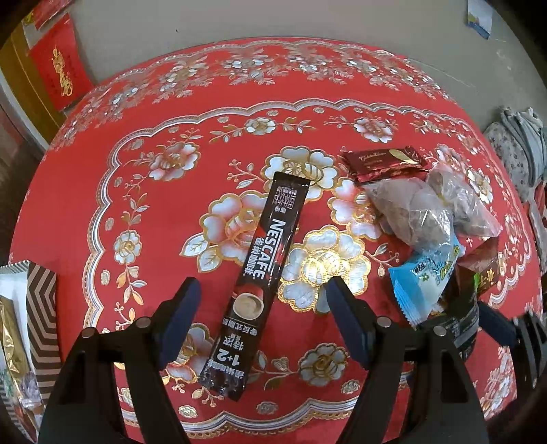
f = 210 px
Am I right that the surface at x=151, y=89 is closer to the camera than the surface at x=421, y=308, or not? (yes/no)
No.

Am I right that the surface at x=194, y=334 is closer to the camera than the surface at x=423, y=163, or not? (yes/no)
Yes.

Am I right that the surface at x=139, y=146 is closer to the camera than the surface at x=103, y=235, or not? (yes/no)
No.

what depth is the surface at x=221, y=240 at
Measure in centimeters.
14

